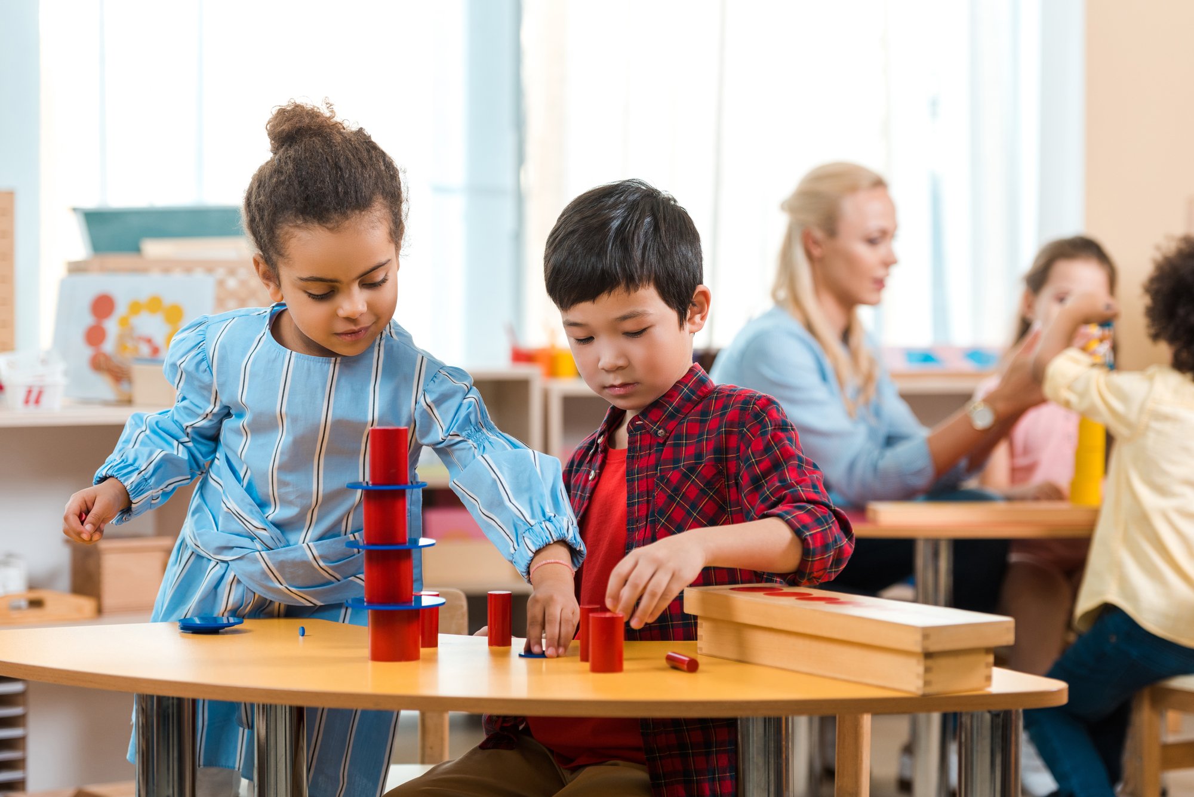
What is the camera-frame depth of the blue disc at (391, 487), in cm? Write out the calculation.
Edges: (346, 486), (427, 485)
True span across the line of sight ≈ 7.9 cm
Span in the image = √((427 − 346)² + (486 − 485)²) = 81 px
Focal length ≈ 3130 px
Distance = focal length × true span / span in the image = 3130 × 7.9 / 81 = 305.3 cm
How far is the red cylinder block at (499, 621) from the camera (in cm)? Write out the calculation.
Edges: (499, 590), (499, 646)
True span across the line of sight ≈ 5.6 cm
Span in the image = 646 − 590 = 56 px
Distance = focal length × true span / span in the image = 3130 × 5.6 / 56 = 313.0 cm
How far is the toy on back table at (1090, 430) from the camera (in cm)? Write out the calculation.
Edges: (1096, 324), (1088, 506)
True span across the line of sight ≈ 29.9 cm
Span in the image = √((1096 − 1088)² + (506 − 324)²) = 182 px
Distance = focal length × true span / span in the image = 3130 × 29.9 / 182 = 514.2 cm
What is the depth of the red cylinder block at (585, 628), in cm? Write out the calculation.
Edges: (591, 604), (588, 661)
True span across the line of sight ≈ 5.5 cm
Span in the image = √((591 − 588)² + (661 − 604)²) = 57 px
Distance = focal length × true span / span in the image = 3130 × 5.5 / 57 = 302.0 cm
